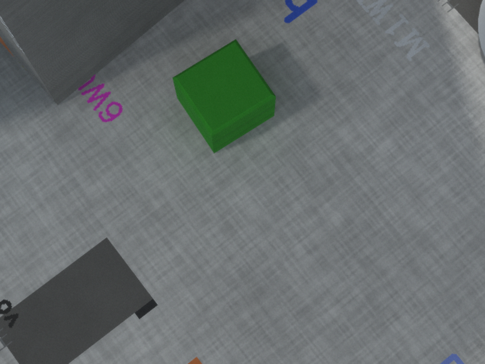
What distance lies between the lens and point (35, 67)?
369mm

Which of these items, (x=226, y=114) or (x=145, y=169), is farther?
(x=145, y=169)

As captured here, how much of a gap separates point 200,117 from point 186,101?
0.57 inches

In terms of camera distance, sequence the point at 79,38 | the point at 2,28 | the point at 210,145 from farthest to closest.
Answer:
the point at 210,145
the point at 79,38
the point at 2,28

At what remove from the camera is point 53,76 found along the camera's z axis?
0.387 m

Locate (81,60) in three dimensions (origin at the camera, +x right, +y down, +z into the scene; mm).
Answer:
(-72, -54, 395)

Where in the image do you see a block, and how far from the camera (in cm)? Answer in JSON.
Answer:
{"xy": [225, 95], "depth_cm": 38.4}

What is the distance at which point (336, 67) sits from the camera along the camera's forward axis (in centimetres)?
41.8

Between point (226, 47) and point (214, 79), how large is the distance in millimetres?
16

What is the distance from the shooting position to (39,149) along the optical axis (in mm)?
410

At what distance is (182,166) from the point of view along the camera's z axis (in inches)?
16.03

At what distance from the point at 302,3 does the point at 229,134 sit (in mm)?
80

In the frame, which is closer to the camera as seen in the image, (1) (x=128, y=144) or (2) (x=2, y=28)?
(2) (x=2, y=28)

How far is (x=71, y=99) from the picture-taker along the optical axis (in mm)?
415

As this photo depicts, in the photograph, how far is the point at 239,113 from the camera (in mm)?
382

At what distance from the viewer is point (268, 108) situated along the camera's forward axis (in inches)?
15.53

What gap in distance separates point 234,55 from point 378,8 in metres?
0.083

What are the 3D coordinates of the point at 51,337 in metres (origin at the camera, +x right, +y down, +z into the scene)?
(-0.084, 0.068, 0.389)
